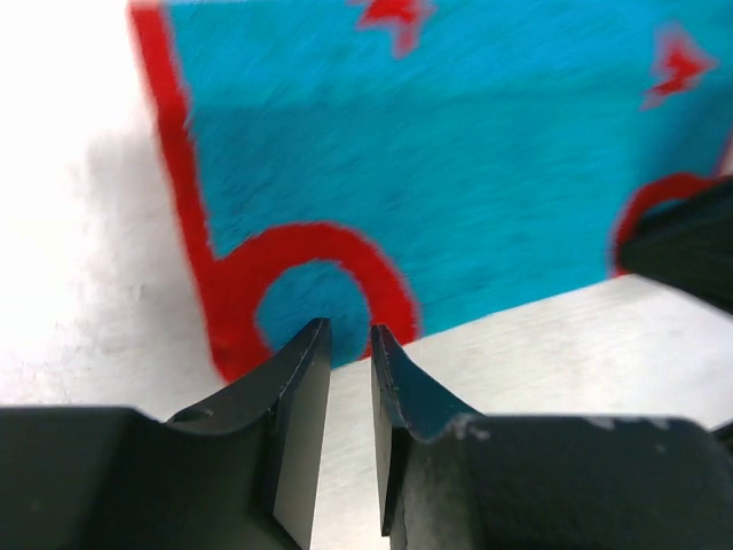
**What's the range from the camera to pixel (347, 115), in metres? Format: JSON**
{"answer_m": 0.156}

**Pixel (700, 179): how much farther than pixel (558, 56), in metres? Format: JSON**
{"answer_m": 0.051}

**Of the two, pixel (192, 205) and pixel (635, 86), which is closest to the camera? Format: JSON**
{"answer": "pixel (192, 205)"}

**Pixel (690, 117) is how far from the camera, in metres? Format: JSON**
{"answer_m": 0.212}

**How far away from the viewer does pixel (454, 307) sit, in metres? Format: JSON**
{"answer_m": 0.201}

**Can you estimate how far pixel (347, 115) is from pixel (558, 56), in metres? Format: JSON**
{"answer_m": 0.092}

